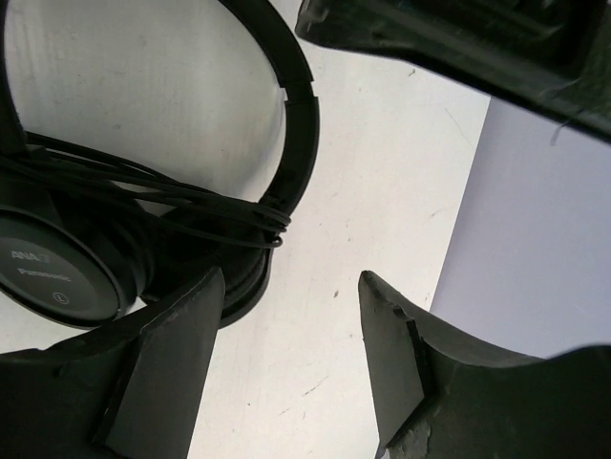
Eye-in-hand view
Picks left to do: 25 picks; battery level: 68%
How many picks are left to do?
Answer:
25 picks
How far into the scene is the headband at (298, 124), counting from the camera, in millimeters? Roughly is fine. Use a full sentence.
Answer:
The camera sees the headband at (298, 124) at a depth of 229 mm.
What's the range from the camera to the earcup at (57, 273), in millimeters? Roughly is fine. Use a full sentence.
Answer:
The camera is separated from the earcup at (57, 273) by 138 mm.
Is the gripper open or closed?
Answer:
It's open.
Roughly how far is the earcup at (57, 273) from the headband at (298, 124) in the actual scene, in millimeters? Roughly is fine. Use a full sentence.
Answer:
The 3D distance between the earcup at (57, 273) and the headband at (298, 124) comes to 150 mm.
Order the table at (382, 163) and pixel (340, 135) by distance to the camera: which is closest? Use a full sentence.
Answer:
Between pixel (340, 135) and the table at (382, 163), the nearer to the camera turns out to be pixel (340, 135).
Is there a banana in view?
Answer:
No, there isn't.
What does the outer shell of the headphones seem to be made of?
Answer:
It seems to be made of black plastic.
